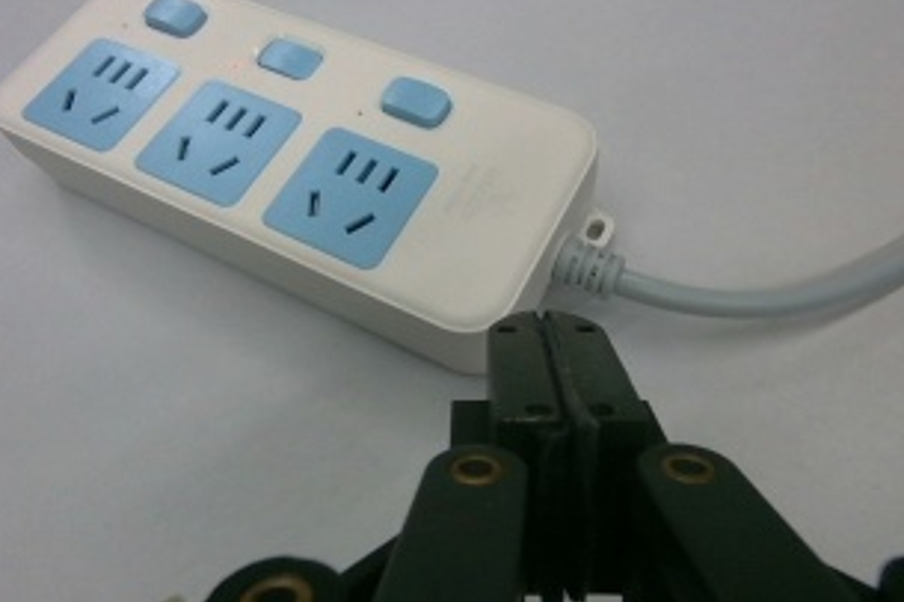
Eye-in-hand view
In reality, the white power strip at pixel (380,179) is 7.3 cm wide.
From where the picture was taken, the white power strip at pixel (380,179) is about 16.3 cm away.
